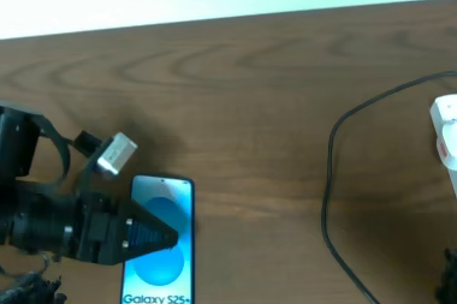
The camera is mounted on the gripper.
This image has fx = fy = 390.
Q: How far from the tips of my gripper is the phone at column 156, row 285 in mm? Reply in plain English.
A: Roughly 352 millimetres.
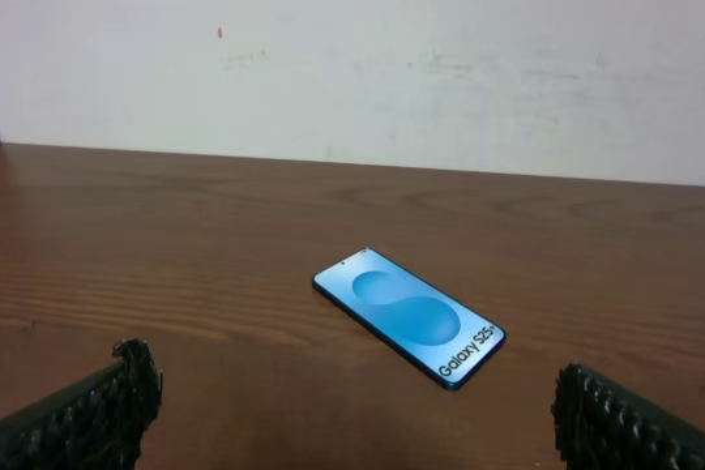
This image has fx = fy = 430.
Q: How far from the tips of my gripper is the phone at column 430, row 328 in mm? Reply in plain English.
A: Roughly 248 millimetres.
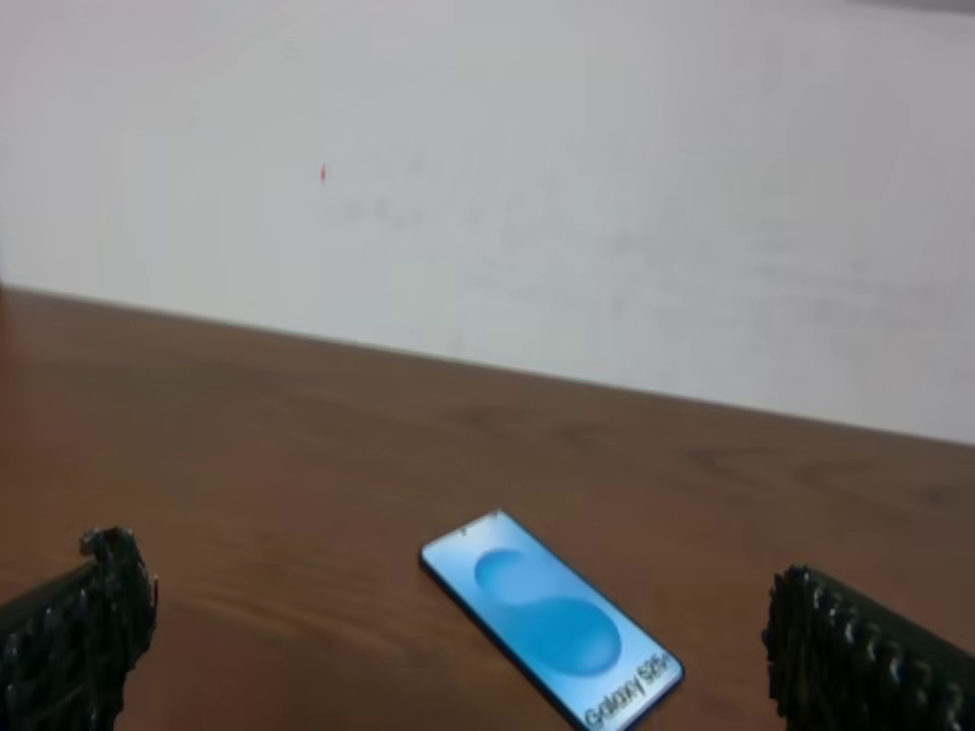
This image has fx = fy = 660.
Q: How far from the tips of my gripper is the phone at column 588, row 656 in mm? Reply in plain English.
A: Roughly 304 millimetres.
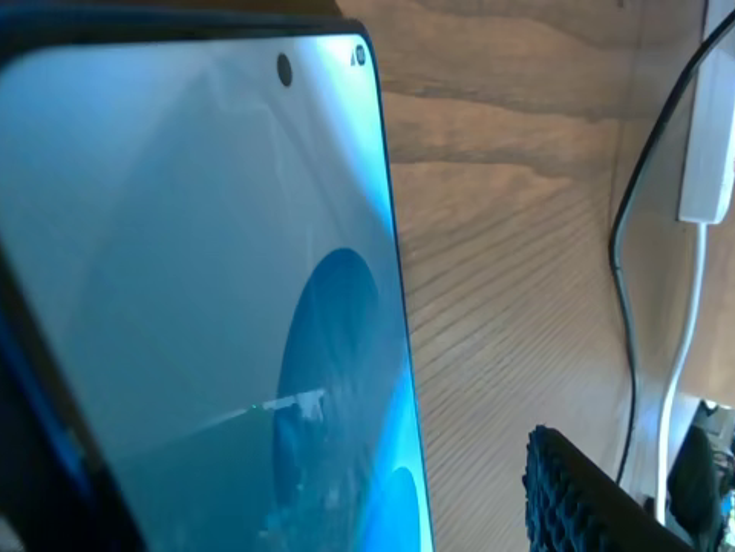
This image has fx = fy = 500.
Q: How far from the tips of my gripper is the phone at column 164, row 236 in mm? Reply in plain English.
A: Roughly 60 millimetres.
